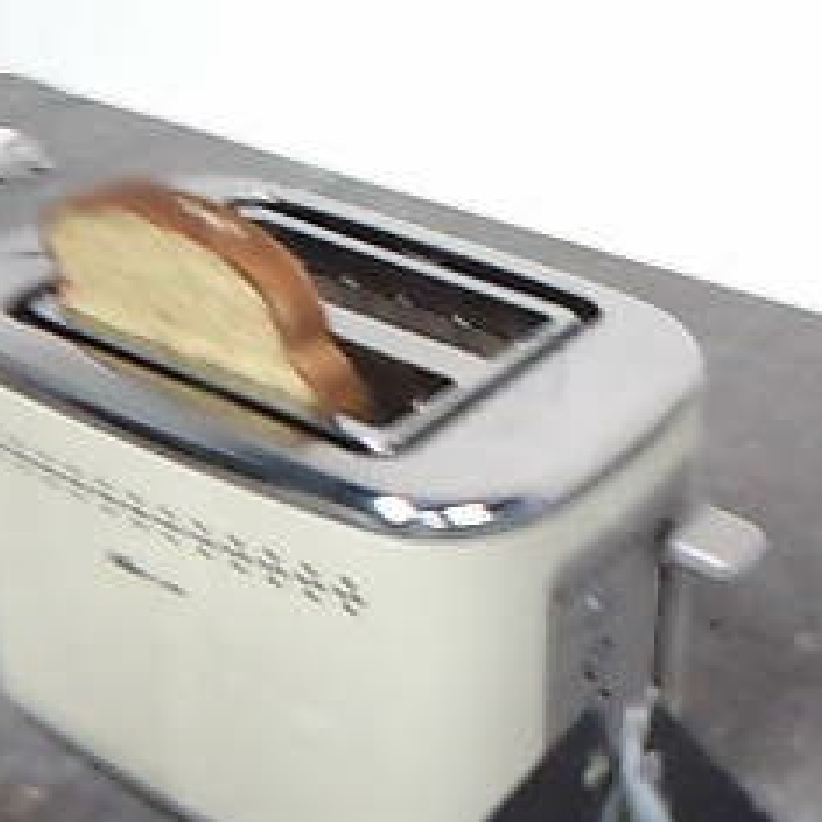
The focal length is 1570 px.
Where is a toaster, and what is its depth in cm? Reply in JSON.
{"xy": [323, 624], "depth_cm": 45.2}
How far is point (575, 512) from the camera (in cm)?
44.6
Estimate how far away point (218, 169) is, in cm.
104.6
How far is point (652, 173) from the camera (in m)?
0.93
